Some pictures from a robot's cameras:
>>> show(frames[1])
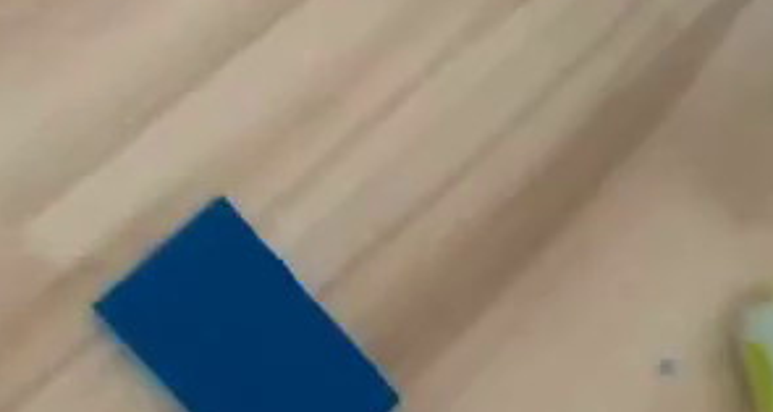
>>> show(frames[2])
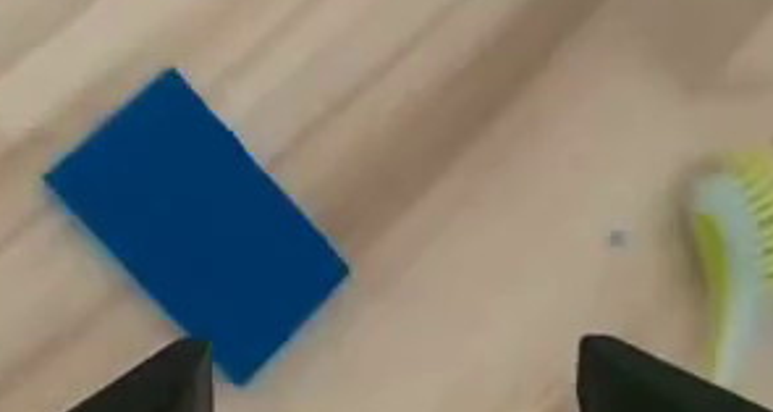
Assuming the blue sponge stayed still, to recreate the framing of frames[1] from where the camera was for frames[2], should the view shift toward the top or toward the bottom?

toward the top

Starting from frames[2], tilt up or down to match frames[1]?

up

